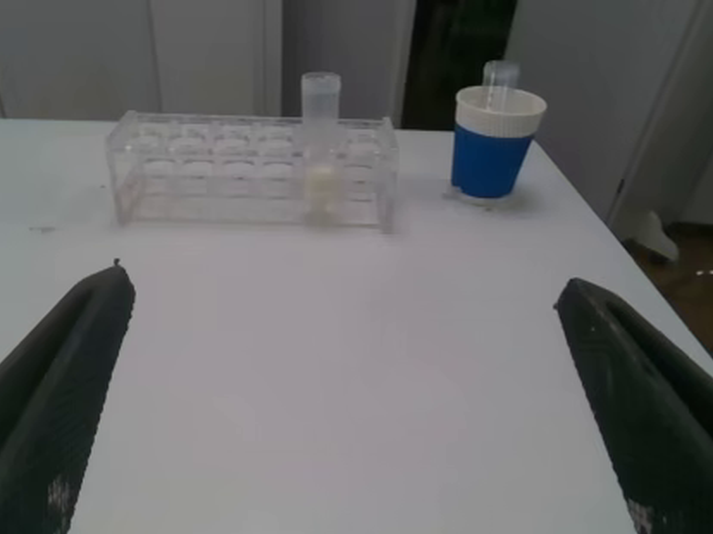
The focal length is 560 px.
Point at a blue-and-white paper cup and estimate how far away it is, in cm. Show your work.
Pixel: (496, 131)
Opposite edges: (455, 142), (527, 147)
Span in pixels = √((527 − 455)² + (147 − 142)²) = 72 px
Actual span ≈ 6.3 cm
Depth = focal length × actual span ÷ span in pixels = 560 × 6.3 ÷ 72 = 49.0 cm
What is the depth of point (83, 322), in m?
0.10
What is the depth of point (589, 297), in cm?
10.8
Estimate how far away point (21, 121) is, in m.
0.67
